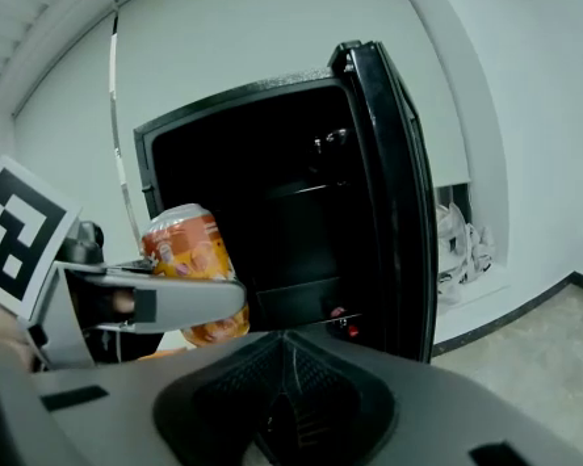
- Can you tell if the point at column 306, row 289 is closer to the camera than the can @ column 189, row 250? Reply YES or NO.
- NO
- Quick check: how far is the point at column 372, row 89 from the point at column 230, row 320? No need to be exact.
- 12 inches
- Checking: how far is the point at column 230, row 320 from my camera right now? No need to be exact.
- 6 inches
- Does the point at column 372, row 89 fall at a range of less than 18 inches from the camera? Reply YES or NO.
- YES
